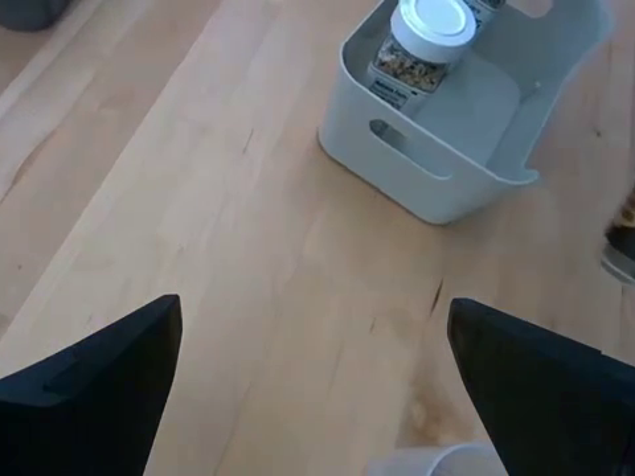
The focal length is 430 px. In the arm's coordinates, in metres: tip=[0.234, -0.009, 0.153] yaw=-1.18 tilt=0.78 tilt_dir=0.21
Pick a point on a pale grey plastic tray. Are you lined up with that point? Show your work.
Pale grey plastic tray: at (442, 160)
Going straight down, the gripper lands at: (237, 384)
Gap right in the image ≈ 0.109 m
Gap up in the image ≈ 0.118 m
Image right, in the arm's axes = (cos(yaw), sin(yaw)) = (cos(-1.18), sin(-1.18)) = (0.381, -0.925)
Image up, in the arm's axes = (-sin(yaw), cos(yaw)) = (0.925, 0.381)
Move = gap right × image right + gap up × image up = 0.109 × (0.381, -0.925) + 0.118 × (0.925, 0.381) = (0.151, -0.056) m
Target = tip + move = (0.234, -0.009) + (0.151, -0.056) = (0.385, -0.065) m
Length of the move = √(0.151² + (-0.056)²) = 0.161 m
Lined up (within 0.02 m)? 0.161 ≥ 0.02, so no
